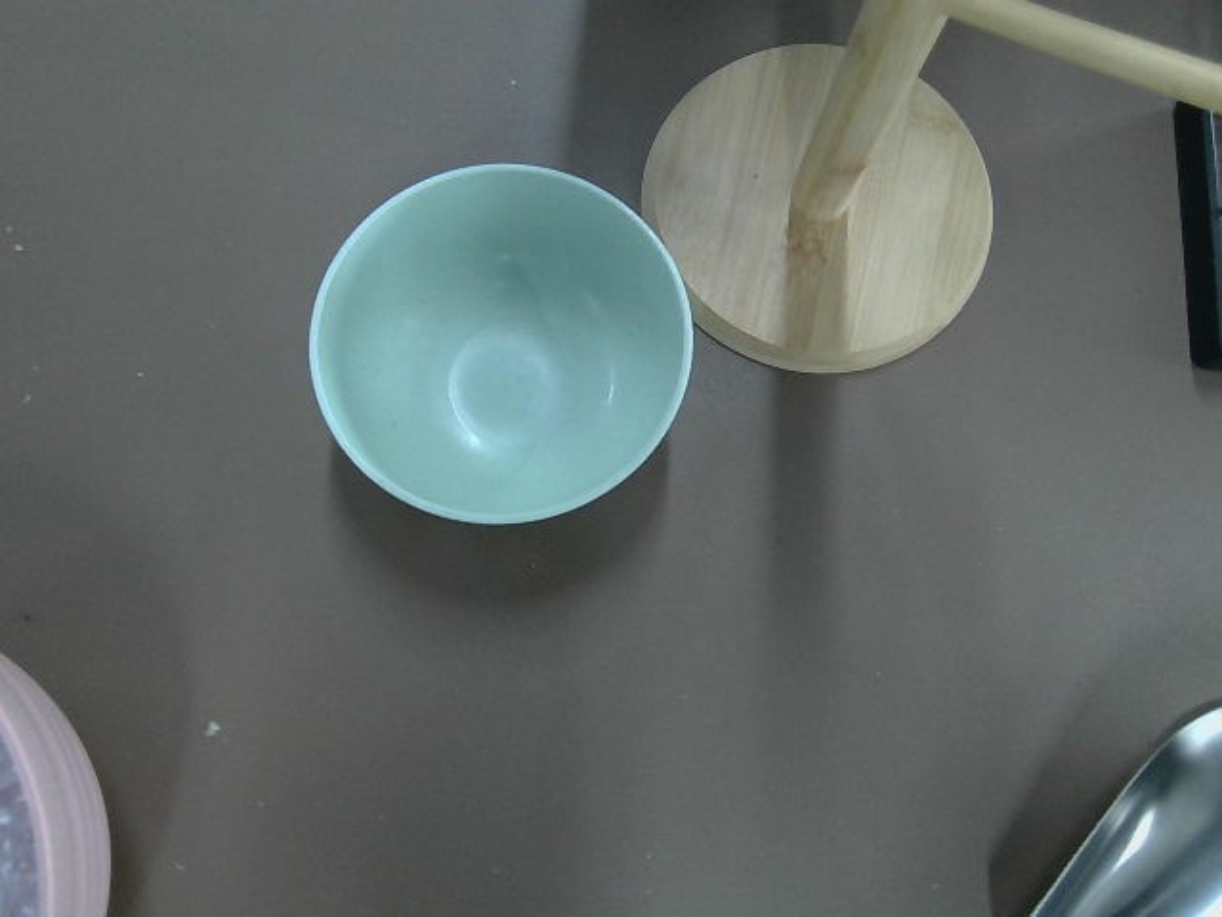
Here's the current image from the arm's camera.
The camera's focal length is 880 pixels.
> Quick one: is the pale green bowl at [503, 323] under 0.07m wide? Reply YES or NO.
NO.
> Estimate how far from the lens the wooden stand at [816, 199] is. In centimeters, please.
35.9cm.
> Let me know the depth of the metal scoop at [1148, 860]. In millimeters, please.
308mm.
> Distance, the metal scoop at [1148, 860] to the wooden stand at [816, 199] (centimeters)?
27.3cm.
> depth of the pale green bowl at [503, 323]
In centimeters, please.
36.3cm.
